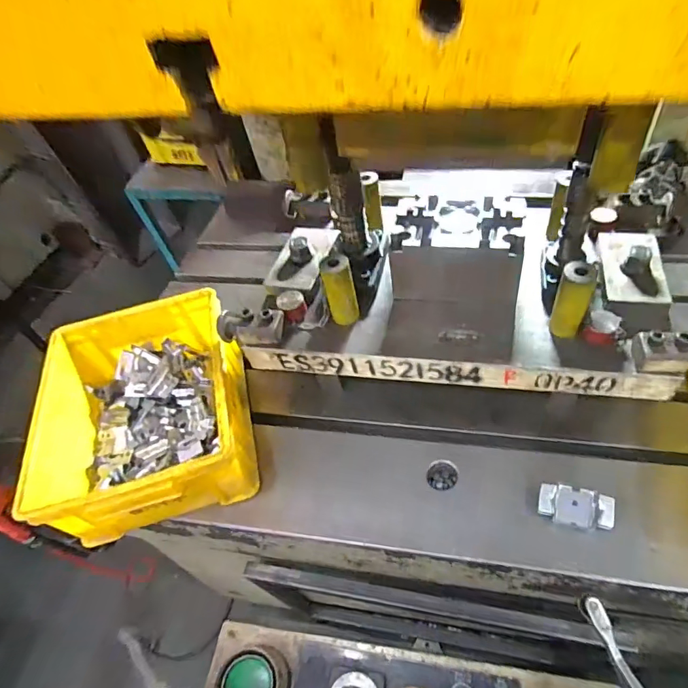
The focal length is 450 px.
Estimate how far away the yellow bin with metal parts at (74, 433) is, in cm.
67.6
